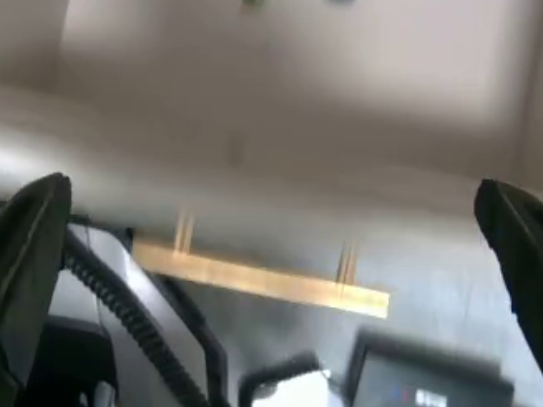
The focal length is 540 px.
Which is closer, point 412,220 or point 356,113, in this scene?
point 412,220

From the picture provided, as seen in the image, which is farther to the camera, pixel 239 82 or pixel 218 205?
pixel 239 82

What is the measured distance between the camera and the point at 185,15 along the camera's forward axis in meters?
0.370

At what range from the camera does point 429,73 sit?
376 millimetres

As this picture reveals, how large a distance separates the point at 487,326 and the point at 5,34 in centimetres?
61.4

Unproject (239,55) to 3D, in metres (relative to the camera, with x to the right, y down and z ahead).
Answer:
(-0.022, -0.102, 0.373)

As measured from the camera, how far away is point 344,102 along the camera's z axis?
37.7 cm

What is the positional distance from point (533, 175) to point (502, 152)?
49 millimetres

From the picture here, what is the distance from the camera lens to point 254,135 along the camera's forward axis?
37.4 centimetres

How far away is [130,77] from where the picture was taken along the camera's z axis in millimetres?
372

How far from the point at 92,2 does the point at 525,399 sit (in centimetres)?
66.4

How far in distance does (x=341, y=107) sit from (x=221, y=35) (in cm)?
9.6

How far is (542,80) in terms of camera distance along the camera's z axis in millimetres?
340

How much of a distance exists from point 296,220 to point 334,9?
219 mm

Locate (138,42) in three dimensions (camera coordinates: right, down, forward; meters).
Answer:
(-0.093, -0.112, 0.371)

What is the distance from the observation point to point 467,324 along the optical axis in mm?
672

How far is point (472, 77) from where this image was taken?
376mm

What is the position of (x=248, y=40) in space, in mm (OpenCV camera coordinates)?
(-17, -112, 373)

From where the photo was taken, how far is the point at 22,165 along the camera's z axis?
0.642 ft

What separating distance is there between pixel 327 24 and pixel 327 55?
0.021 meters
